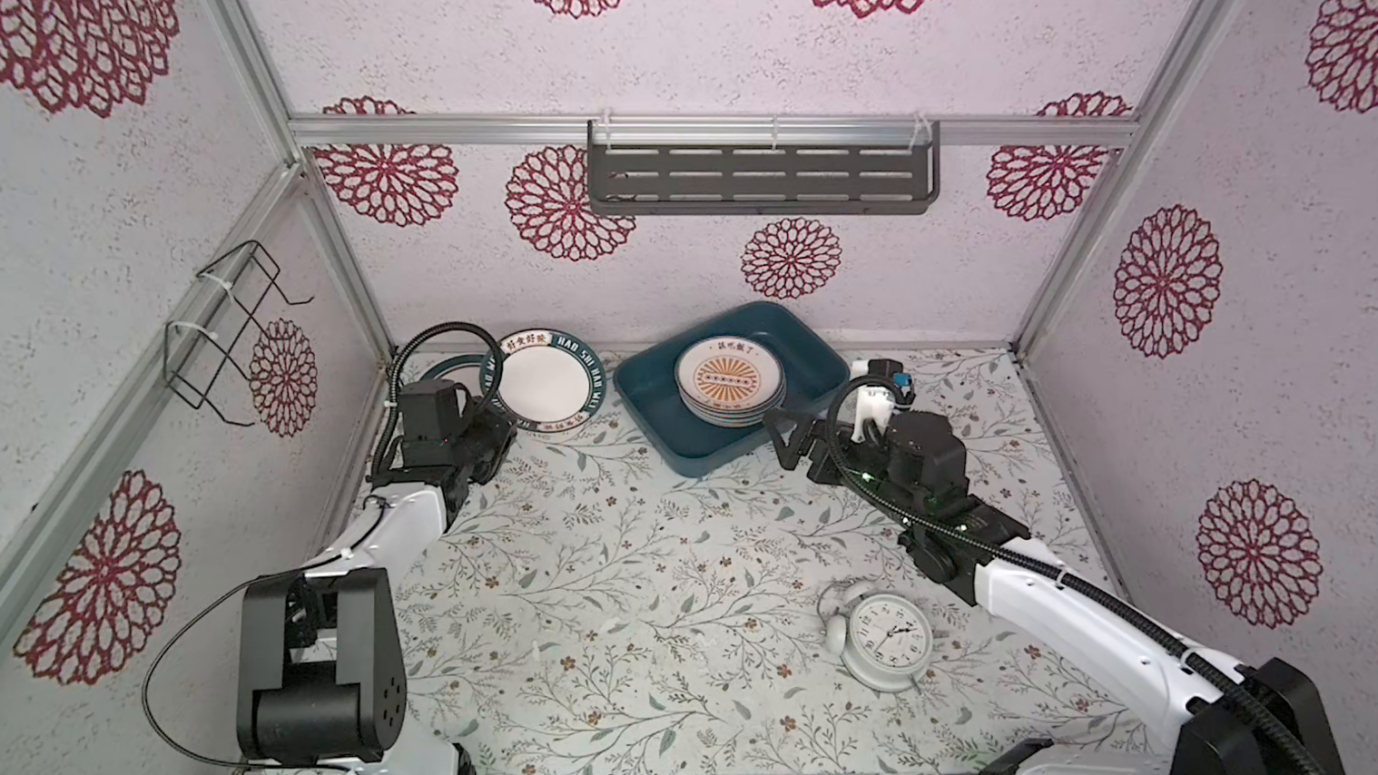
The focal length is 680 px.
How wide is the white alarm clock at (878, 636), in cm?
13.6
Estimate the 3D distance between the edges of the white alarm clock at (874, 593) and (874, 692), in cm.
12.1
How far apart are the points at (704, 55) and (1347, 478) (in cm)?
86.6
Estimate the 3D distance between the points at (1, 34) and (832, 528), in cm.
103.5
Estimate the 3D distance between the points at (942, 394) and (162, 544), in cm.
113.7
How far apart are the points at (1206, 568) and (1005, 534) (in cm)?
49.9
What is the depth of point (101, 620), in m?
0.665
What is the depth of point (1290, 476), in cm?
75.5
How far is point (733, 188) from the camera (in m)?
0.957
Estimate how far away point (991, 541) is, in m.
0.586
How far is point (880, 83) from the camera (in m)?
0.925
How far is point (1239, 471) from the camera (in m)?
0.829
